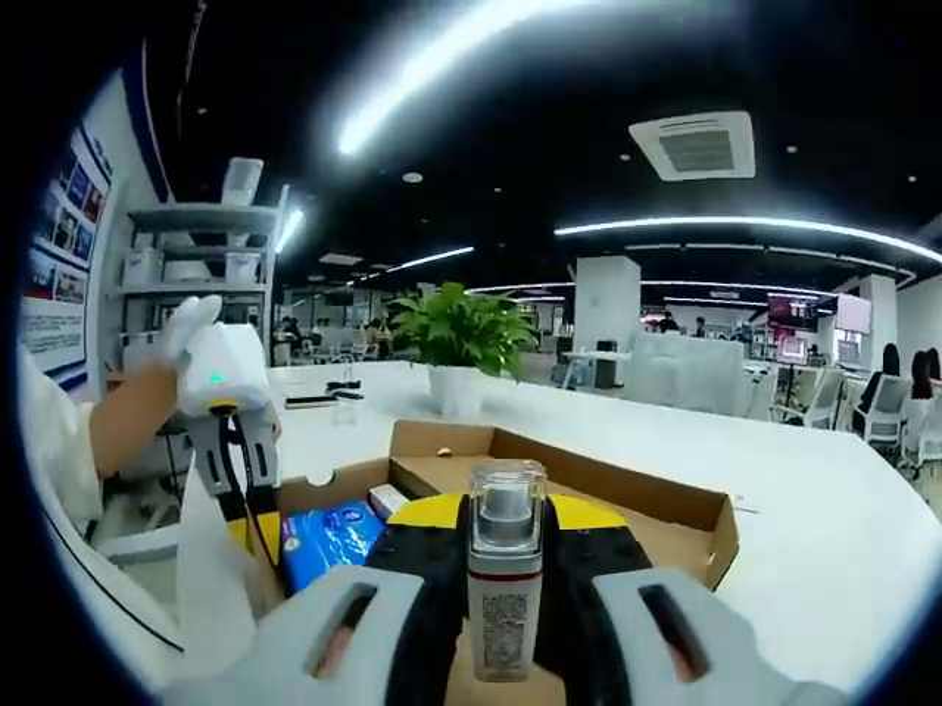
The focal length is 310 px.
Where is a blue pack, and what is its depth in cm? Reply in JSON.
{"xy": [326, 537], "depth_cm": 18.8}
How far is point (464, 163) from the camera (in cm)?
269.3
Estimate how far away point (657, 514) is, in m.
0.25
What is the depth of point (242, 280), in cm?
164.5
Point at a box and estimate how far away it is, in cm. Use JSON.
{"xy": [648, 502], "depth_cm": 25.6}
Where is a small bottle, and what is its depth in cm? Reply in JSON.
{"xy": [504, 587], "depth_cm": 8.8}
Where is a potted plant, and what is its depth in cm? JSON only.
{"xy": [459, 346], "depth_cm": 73.7}
